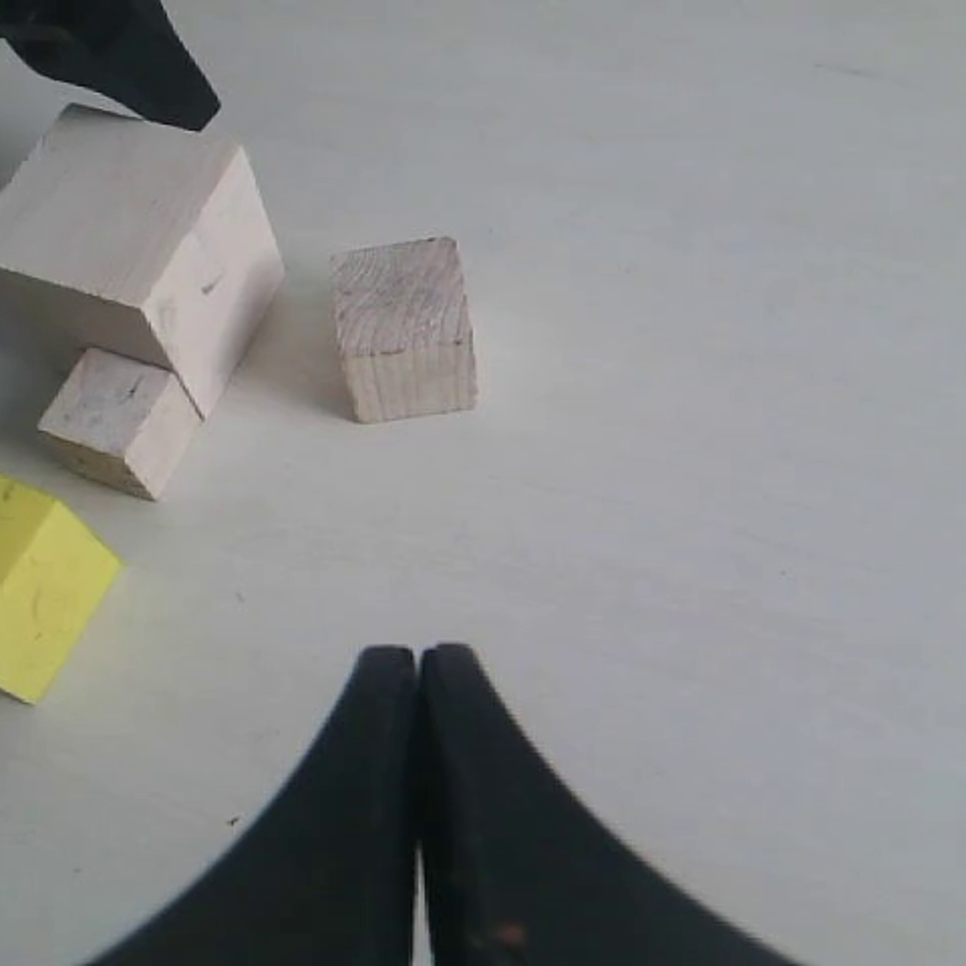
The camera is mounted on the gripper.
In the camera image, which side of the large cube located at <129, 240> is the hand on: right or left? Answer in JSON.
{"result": "right"}

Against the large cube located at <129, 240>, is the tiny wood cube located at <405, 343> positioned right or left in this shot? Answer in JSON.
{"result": "right"}

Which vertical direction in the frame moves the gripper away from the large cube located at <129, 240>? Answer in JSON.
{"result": "down"}

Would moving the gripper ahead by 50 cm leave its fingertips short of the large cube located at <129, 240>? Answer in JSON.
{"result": false}

